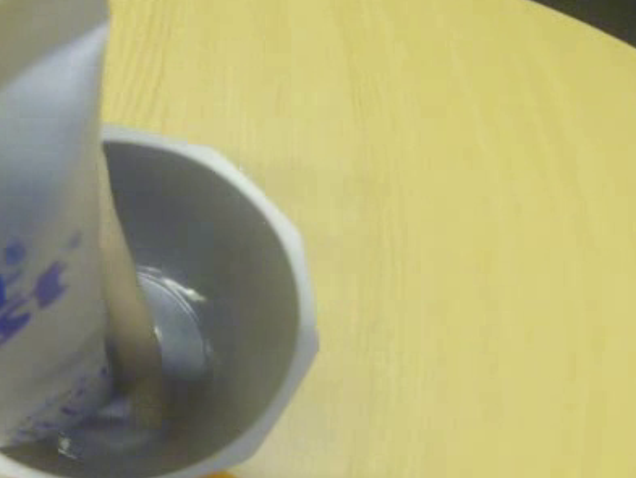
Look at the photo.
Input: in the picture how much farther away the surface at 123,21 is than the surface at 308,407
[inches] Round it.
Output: 2 inches
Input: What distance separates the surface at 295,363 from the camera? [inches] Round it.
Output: 4 inches
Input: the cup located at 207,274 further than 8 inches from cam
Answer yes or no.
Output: No
